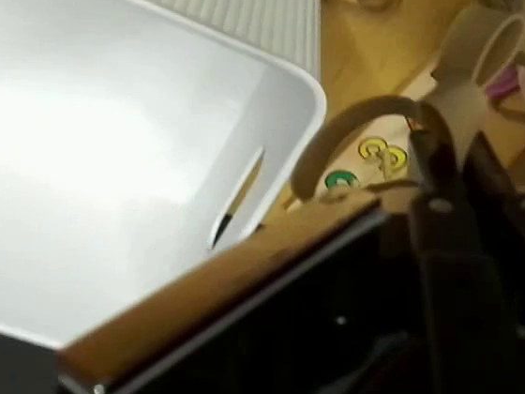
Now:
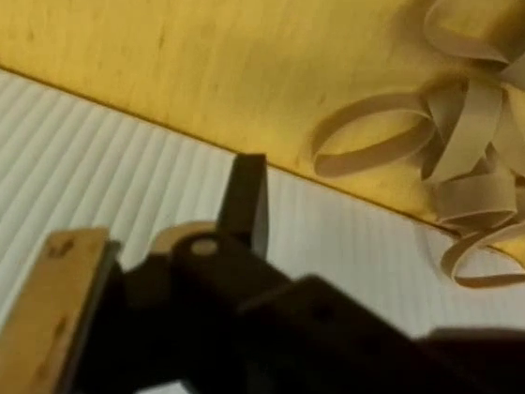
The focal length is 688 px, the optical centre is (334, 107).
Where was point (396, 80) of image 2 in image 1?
out of view
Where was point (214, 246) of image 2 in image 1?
on the gripper
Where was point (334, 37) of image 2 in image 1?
out of view
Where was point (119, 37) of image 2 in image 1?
out of view
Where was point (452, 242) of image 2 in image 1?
out of view
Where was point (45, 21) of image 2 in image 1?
out of view
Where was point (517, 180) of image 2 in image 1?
out of view
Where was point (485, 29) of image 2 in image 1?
out of view
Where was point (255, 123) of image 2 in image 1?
out of view
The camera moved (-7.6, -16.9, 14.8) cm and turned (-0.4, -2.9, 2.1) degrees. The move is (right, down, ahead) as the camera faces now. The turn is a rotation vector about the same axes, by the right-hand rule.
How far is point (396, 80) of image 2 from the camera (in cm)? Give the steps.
Same point in image 1: out of view, so can't triangulate
Depth: about 25.8 cm
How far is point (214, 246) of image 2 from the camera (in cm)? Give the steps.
Same point in image 1: it moves with the camera, so can't triangulate
Depth: about 11.5 cm
